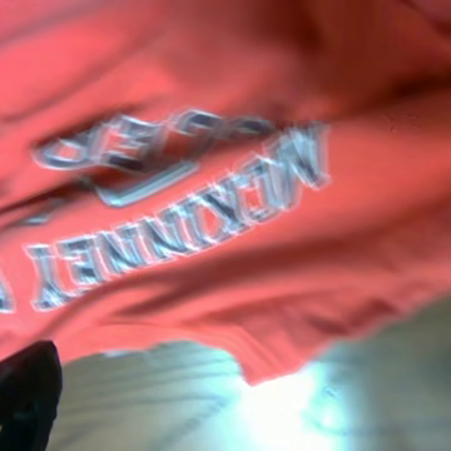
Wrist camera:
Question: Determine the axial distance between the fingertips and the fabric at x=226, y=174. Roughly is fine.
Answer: The fabric at x=226, y=174 is 16 cm ahead.

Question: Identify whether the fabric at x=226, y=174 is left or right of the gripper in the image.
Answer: Pretty sure it's left.

